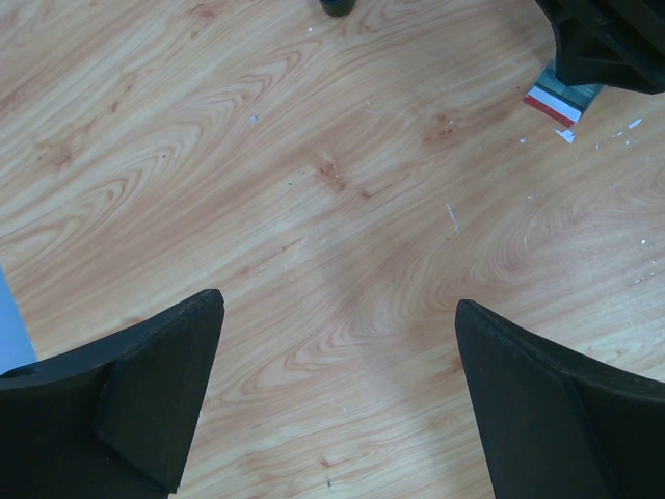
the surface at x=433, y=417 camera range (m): 0.29
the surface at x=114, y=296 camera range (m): 0.36
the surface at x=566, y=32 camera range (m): 0.21
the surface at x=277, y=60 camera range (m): 0.32
